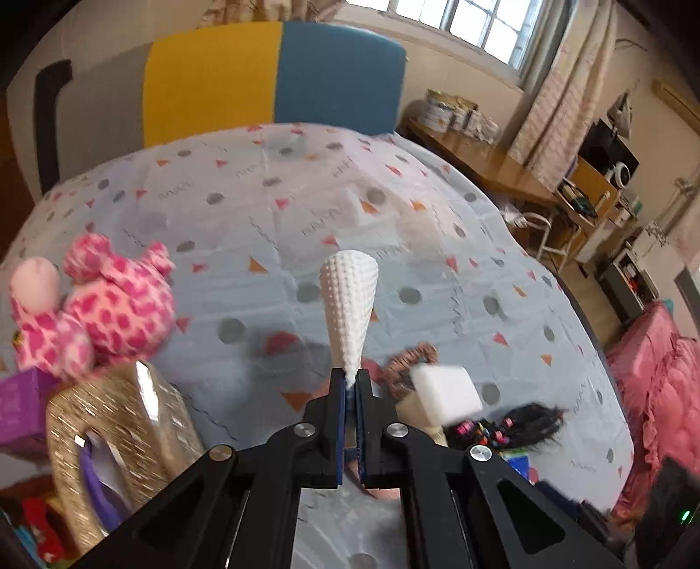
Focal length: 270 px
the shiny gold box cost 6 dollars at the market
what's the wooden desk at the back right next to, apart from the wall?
the bed and the curtain
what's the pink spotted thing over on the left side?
it's a plush toy with darker pink spots.
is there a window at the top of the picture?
yes, there's a window up at the top.
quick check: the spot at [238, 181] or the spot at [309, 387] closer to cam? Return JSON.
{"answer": "spot at [309, 387]"}
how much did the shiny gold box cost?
it cost 6 dollars.
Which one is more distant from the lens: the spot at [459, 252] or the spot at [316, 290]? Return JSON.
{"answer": "spot at [459, 252]"}
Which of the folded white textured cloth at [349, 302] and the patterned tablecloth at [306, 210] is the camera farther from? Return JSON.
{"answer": "patterned tablecloth"}
